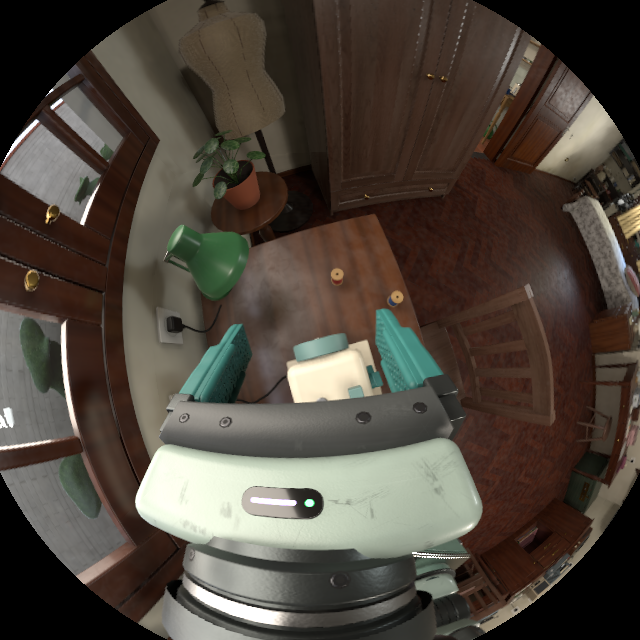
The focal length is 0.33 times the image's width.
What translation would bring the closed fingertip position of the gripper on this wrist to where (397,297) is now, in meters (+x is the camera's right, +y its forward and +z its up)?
(0.196, 0.344, 0.065)

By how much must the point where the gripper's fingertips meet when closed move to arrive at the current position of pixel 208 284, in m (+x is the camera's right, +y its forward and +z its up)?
(-0.190, 0.185, 0.073)

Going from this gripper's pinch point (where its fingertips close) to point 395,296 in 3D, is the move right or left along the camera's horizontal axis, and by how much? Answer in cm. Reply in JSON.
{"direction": "right", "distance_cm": 18.8}

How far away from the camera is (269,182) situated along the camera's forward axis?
69.7 cm

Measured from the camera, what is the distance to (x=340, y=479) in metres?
0.04

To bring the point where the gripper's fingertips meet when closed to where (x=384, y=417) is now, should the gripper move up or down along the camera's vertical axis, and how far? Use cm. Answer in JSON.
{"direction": "down", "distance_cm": 1.8}

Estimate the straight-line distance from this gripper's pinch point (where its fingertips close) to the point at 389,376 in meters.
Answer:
0.06

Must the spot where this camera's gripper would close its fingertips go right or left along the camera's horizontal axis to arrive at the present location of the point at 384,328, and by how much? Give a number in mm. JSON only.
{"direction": "right", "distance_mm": 46}

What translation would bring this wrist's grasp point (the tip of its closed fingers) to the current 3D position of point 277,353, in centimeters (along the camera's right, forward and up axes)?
(-10.2, 38.1, -7.6)

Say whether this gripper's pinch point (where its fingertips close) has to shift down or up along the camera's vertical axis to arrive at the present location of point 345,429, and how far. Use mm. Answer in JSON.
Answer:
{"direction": "down", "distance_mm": 21}

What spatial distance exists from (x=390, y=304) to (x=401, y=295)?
45 mm

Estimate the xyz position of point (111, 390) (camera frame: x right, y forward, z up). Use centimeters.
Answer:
(-33.0, 20.9, -11.2)

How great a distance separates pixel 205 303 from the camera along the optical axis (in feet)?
1.88

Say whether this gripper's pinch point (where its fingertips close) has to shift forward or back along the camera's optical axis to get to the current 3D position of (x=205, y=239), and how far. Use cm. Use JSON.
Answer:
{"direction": "forward", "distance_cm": 15.6}

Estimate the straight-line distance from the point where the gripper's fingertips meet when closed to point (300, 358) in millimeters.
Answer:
156

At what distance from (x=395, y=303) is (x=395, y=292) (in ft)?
0.09

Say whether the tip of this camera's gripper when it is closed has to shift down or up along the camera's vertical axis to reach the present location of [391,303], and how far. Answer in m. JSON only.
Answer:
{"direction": "up", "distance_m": 0.051}

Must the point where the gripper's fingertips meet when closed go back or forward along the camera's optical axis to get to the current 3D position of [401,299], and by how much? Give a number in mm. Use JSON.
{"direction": "forward", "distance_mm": 332}

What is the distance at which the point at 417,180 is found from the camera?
3.697ft

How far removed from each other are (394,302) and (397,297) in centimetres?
2.0
